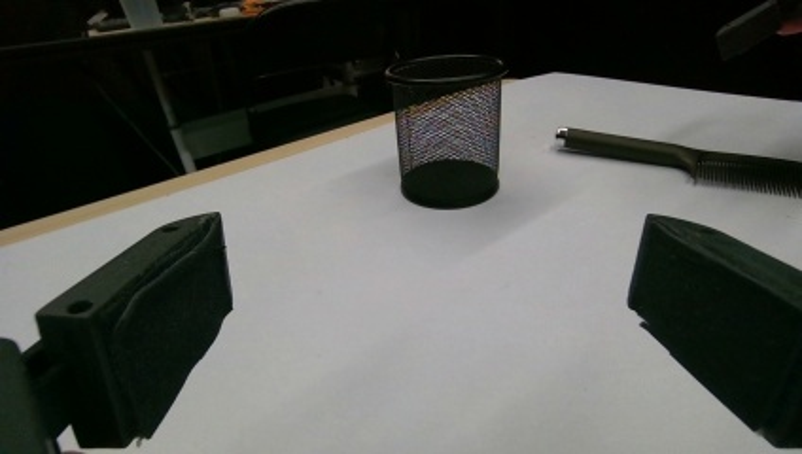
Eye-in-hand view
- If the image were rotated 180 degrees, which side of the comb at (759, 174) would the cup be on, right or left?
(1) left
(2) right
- (2)
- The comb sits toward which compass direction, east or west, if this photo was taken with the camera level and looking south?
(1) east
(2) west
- (2)
